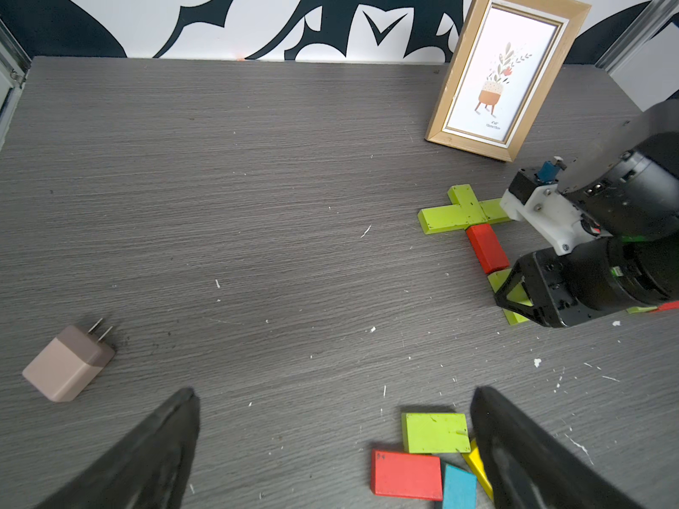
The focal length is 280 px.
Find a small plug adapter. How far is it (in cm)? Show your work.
Position in the image: (68, 363)
Edges: (54, 338), (94, 377)
Span in the image = sqrt((94 - 54)**2 + (377 - 338)**2) = 56 px
True span ~ 4.6 cm
Distance = focal length * true span / span in the image = 280 * 4.6 / 56 = 23.0 cm
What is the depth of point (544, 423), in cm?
29.5
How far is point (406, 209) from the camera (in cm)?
39.1
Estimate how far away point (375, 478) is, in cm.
24.3
